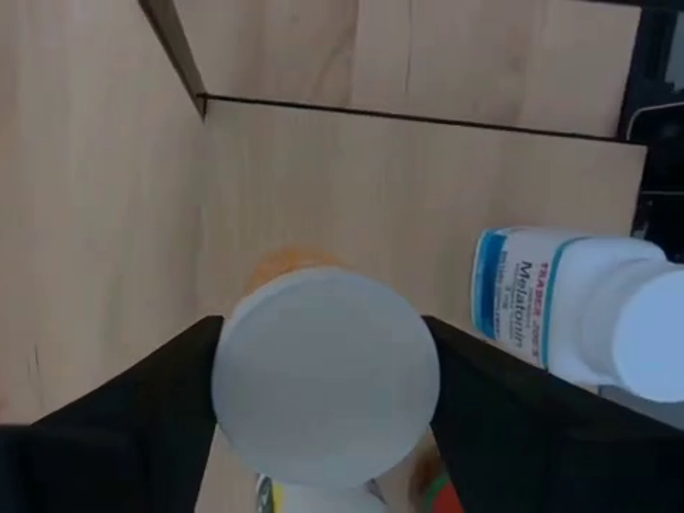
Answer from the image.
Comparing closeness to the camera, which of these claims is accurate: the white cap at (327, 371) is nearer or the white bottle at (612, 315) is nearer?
The white cap is nearer
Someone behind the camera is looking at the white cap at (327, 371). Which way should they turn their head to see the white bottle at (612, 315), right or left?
Right
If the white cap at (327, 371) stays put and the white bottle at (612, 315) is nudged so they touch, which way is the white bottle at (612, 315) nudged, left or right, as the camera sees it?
Left
